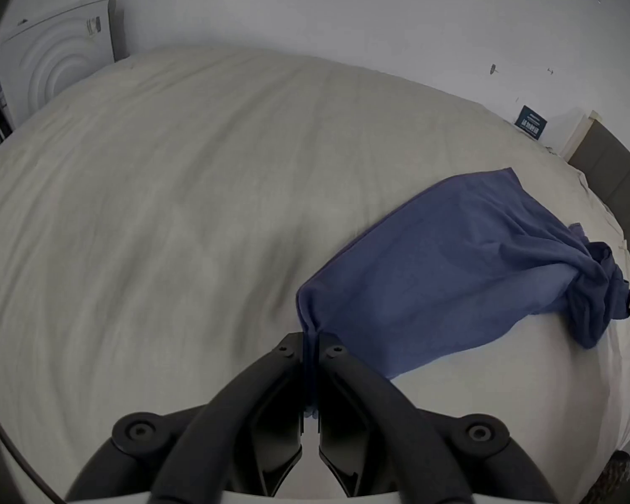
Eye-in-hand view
[INFO] depth to the spot at column 398, row 150: 28.2cm
[INFO] the spot at column 206, row 84 vs the spot at column 310, row 275 closest: The spot at column 310, row 275
[INFO] more remote of the spot at column 217, row 199 and the spot at column 442, row 160: The spot at column 442, row 160
